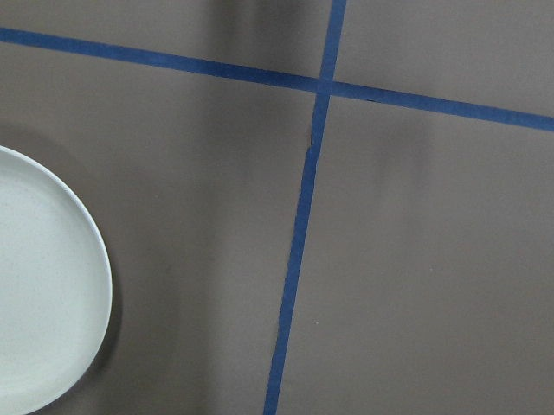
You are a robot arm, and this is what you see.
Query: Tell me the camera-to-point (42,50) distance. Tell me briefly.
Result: Somewhere near 280 millimeters.
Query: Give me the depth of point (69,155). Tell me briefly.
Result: Around 289 millimeters.
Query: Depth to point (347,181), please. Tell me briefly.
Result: The depth is 292 millimeters.
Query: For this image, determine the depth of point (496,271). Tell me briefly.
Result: It's roughly 301 millimeters from the lens.
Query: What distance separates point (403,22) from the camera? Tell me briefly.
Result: 280 millimeters, roughly.
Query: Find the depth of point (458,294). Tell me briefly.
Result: That's 303 millimeters.
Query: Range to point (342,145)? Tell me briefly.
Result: That's 289 millimeters.
